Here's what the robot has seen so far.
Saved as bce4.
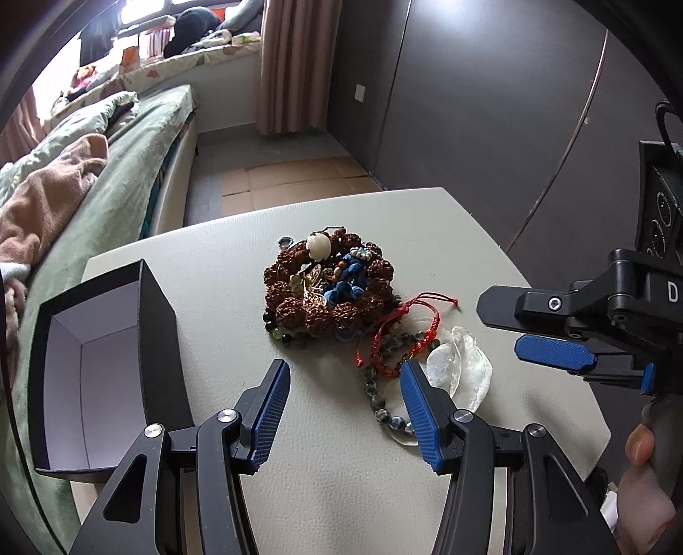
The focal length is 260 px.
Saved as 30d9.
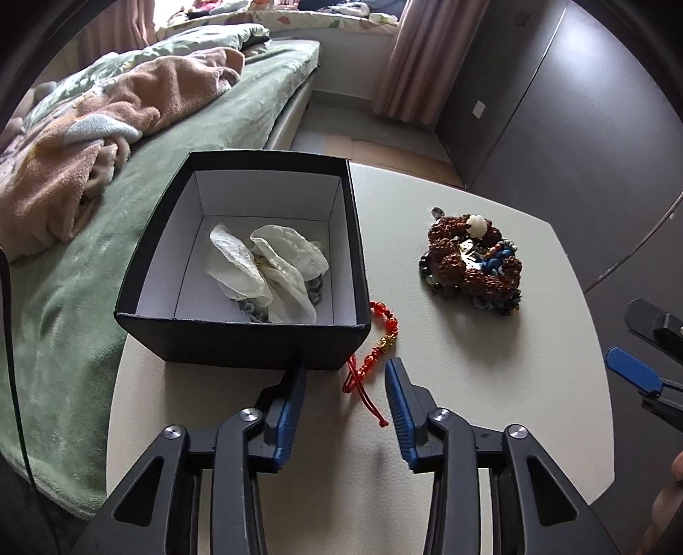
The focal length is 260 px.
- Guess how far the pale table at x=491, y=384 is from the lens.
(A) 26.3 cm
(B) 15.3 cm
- (B)
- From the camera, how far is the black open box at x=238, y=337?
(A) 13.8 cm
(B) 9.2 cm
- (B)
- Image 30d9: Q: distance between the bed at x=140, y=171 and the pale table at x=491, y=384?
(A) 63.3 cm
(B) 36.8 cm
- (B)
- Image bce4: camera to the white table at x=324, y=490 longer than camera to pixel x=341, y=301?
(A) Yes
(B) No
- (B)
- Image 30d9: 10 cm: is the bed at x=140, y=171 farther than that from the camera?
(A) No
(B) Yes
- (B)
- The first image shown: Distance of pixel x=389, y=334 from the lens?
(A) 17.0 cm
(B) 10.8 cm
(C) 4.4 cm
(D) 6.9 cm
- (A)
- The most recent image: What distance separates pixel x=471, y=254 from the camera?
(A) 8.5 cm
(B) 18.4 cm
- (B)
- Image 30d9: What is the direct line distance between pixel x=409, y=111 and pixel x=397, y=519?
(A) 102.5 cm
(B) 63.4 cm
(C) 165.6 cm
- (C)
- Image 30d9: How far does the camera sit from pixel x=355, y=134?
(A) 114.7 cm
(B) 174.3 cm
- (A)
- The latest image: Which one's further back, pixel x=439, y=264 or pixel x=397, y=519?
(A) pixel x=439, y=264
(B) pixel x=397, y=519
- (A)
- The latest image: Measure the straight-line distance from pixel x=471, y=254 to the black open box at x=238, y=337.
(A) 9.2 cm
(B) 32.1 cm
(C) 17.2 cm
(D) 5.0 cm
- (C)
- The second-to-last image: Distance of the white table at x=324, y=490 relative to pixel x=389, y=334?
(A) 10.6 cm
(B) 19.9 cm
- (A)
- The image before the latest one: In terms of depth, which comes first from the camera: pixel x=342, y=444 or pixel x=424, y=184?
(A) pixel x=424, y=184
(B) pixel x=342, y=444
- (B)
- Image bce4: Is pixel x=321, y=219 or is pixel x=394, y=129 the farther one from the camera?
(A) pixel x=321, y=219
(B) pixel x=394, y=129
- (B)
